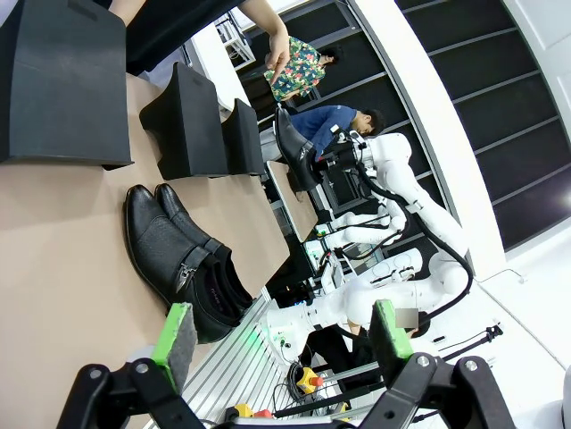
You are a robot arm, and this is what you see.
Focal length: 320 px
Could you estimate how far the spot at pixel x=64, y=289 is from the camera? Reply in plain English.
The depth is 303 mm.
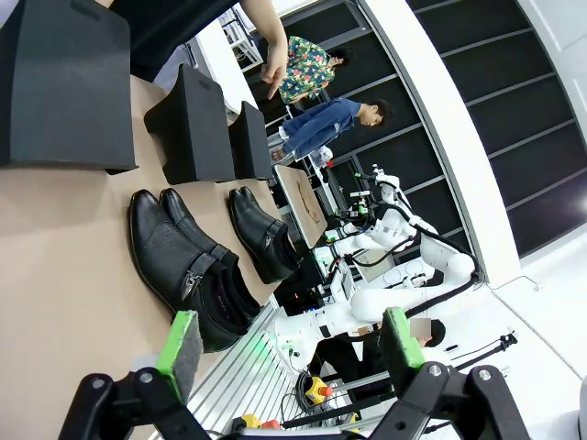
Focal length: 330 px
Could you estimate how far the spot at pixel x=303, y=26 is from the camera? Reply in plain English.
The depth is 4688 mm.
